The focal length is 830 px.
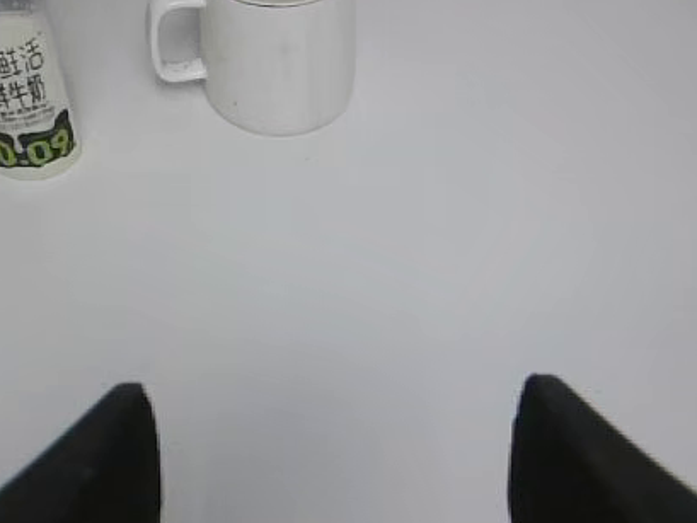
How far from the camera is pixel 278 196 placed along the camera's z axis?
445 millimetres

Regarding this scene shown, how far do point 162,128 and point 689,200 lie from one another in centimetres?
29.3

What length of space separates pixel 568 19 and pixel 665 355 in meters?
0.252

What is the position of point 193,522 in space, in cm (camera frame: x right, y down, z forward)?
(-6.3, 10.6, 33.9)

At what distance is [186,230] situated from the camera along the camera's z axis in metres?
0.429

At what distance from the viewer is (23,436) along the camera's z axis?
1.176ft

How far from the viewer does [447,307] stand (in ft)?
1.335

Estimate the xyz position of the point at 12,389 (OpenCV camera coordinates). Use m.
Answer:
(-0.148, 0.057, 0.371)

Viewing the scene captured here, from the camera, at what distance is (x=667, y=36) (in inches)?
21.30

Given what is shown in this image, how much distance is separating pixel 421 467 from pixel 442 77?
25.2 centimetres

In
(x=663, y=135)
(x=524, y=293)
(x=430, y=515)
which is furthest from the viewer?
(x=663, y=135)

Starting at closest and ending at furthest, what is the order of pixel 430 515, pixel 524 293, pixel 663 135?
pixel 430 515
pixel 524 293
pixel 663 135

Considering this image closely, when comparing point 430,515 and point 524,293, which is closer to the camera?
point 430,515

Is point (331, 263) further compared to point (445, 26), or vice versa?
point (445, 26)

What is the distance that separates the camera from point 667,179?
0.465 m

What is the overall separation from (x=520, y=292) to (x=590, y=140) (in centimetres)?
12.0

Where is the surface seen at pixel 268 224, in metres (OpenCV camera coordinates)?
(-0.042, -0.019, 0.433)

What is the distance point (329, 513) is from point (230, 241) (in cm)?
15.0

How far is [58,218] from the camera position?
0.430 meters

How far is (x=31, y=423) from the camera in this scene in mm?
362

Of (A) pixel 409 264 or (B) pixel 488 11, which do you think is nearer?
(A) pixel 409 264

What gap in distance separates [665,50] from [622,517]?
1.660 ft

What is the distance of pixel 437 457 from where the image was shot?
0.361 meters
